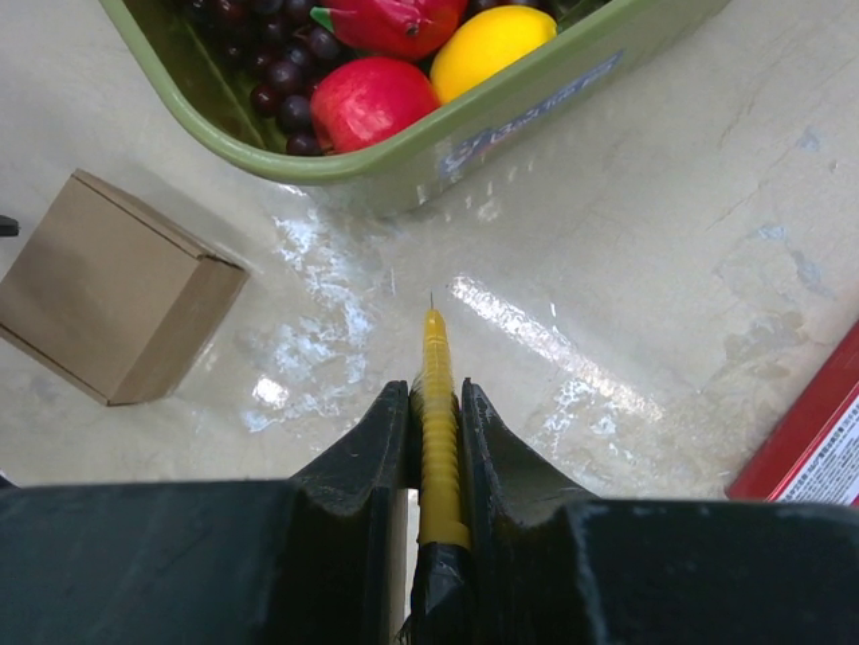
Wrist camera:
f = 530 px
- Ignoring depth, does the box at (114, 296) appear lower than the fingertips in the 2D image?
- no
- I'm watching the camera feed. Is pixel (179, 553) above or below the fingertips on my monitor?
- below
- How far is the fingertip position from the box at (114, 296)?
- 26.5cm
